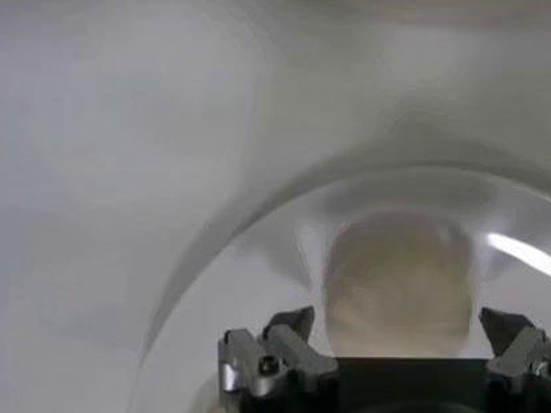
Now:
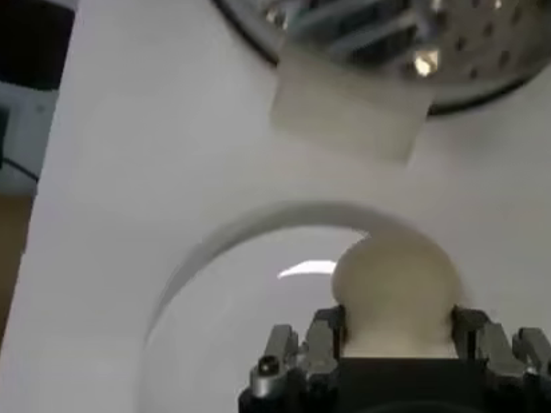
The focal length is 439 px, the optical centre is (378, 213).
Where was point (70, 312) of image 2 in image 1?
[15, 371]
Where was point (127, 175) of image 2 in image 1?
[75, 143]
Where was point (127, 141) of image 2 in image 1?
[68, 88]
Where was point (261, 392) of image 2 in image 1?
on the gripper
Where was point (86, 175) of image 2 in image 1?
[11, 152]
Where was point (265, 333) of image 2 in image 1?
hidden
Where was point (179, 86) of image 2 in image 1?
out of view
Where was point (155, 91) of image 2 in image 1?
[101, 4]
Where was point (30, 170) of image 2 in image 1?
hidden
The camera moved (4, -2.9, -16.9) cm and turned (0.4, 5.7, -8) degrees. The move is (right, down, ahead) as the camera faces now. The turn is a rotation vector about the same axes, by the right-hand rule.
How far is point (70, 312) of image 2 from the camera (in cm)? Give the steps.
Same point in image 1: (15, 371)
Lens distortion: small
Without the rotation = (15, 371) rotated by (-0.4, -5.7, 8) degrees = (-88, 330)
Shift in x = -88 - 70 = -158 px
Pixels from centre = -88 - 378 = -466 px
Depth = (focal length · move right - pixels from centre · move ahead) / shift = (439 · 4 - (-466) · (-16.9)) / (-158) = (1756 - 7875.4) / (-158) = -6119.4 / (-158) = 38.7 cm
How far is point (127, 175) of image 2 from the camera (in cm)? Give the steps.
Same point in image 1: (75, 143)
Lens distortion: small
Without the rotation = (75, 143) rotated by (-0.4, -5.7, 8) degrees = (20, 93)
Shift in x = 20 - 127 = -107 px
Pixels from centre = 20 - 378 = -358 px
Depth = (focal length · move right - pixels from centre · move ahead) / shift = (439 · 4 - (-358) · (-16.9)) / (-107) = (1756 - 6050.2) / (-107) = -4294.2 / (-107) = 40.1 cm
